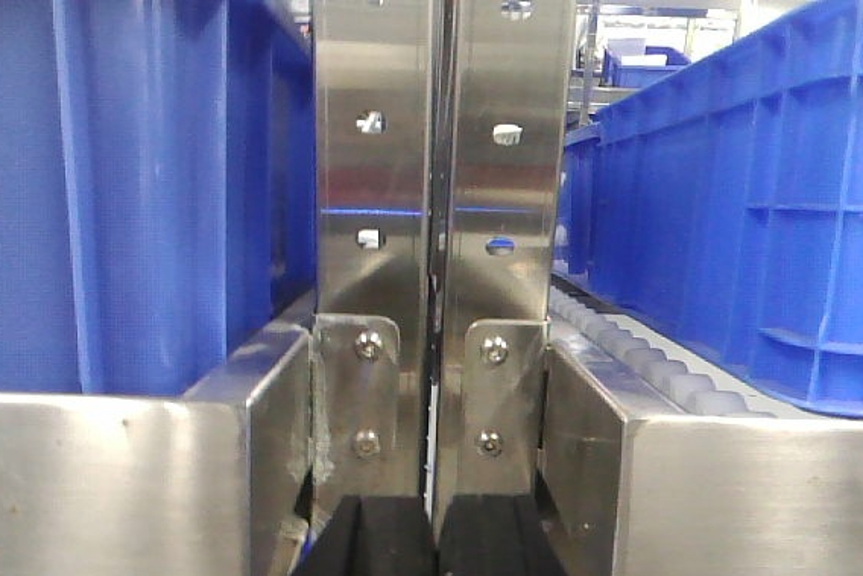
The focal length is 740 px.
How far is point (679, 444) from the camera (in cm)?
22.0
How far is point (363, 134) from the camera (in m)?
0.303
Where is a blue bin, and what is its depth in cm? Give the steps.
Location: (760, 228)
Edge pixels: (758, 32), (758, 385)
Size in pixels = 385 - 32 = 353 px
Real size ≈ 16.3 cm
Depth = focal length * real size / size in pixels = 740 * 16.3 / 353 = 34.2 cm
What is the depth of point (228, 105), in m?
0.273
